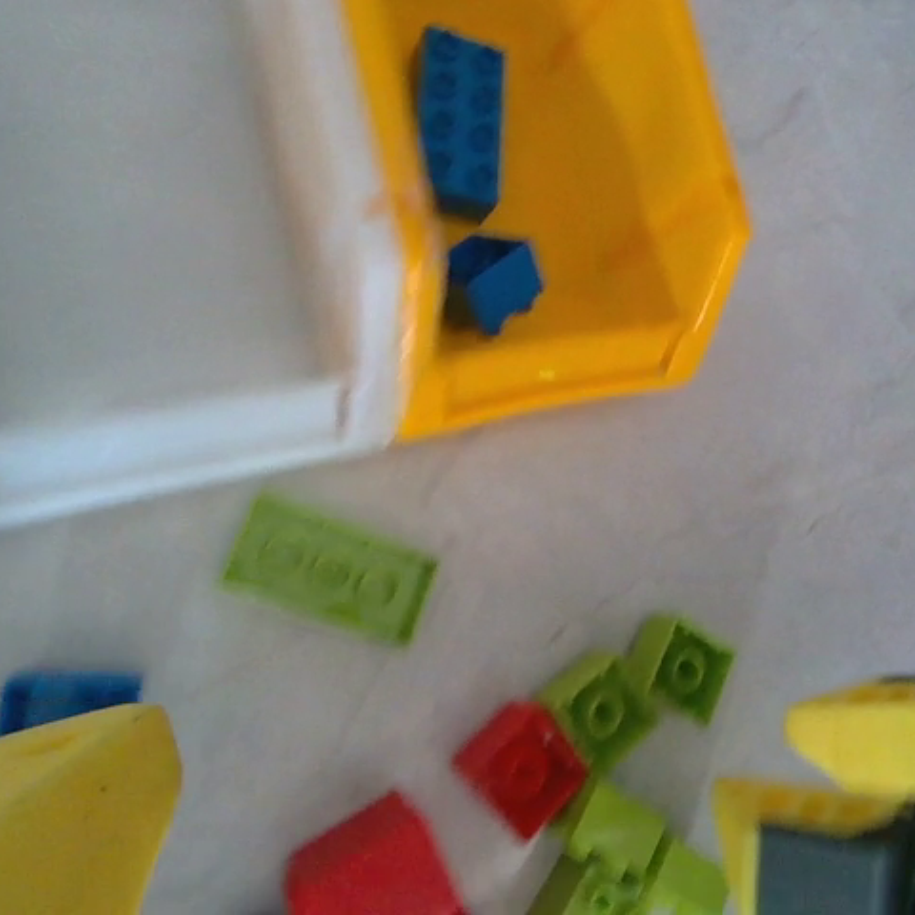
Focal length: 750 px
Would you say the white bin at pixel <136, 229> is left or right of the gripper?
left
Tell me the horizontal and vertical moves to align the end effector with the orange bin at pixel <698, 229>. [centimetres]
right by 5.3 centimeters, up by 3.1 centimeters
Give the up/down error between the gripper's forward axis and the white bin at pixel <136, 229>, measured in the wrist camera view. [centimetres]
up by 3.4 centimeters
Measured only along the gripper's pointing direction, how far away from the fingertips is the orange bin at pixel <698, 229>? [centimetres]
19.7 centimeters
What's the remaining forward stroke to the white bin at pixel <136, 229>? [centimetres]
17.8 centimeters
